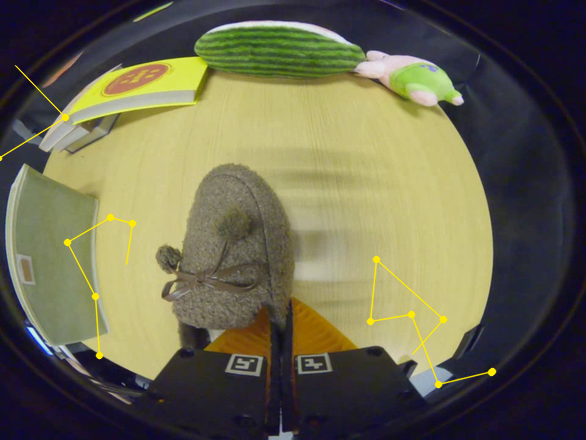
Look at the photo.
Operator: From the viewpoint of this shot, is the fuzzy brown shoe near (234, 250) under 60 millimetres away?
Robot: No
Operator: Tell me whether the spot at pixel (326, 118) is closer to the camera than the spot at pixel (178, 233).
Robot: No
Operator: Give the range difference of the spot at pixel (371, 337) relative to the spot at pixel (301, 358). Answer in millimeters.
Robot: 121 millimetres
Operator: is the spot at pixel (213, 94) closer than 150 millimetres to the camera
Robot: No
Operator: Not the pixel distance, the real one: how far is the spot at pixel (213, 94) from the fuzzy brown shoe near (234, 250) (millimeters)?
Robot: 324 millimetres
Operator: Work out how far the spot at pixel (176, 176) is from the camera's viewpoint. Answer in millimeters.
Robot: 212 millimetres
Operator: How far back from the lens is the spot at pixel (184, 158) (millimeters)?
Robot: 218 millimetres
